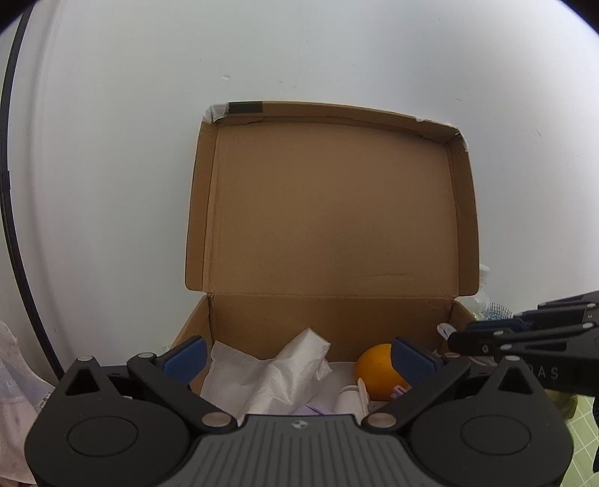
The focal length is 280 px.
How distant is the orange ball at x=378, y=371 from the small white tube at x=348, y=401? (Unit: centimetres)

4.4

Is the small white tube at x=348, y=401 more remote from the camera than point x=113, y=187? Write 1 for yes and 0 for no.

0

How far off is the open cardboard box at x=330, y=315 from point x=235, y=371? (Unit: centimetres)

12.5

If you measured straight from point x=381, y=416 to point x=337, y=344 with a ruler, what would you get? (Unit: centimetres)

25.4

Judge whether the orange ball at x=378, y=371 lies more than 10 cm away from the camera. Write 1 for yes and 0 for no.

1

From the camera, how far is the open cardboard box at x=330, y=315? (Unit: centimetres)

29.8

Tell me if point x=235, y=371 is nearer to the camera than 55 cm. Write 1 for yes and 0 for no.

1

